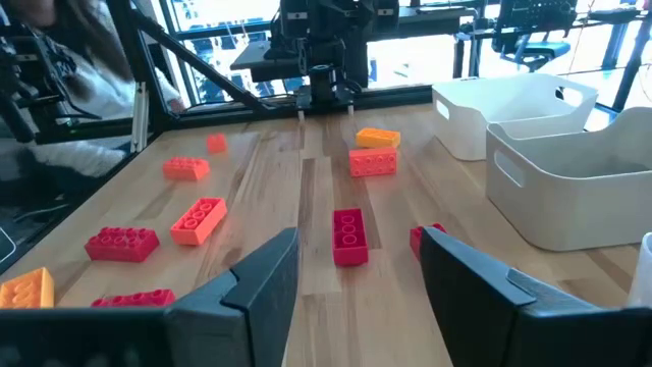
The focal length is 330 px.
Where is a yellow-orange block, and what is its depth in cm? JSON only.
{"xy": [372, 138], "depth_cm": 50.1}
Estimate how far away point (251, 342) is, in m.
0.06
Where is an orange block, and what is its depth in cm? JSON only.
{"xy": [28, 291], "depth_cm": 28.7}
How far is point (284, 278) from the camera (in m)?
0.08
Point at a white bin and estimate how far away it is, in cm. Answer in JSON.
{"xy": [568, 179], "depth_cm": 25.6}
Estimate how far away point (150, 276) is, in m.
0.32
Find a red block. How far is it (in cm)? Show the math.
Pixel: (120, 244)
Edge pixels: (87, 243), (157, 245)
Size in pixels = √((157 − 87)² + (245 − 243)²) = 70 px
True size ≈ 7.2 cm
Distance = focal length × true size / size in pixels = 330 × 7.2 / 70 = 33.9 cm
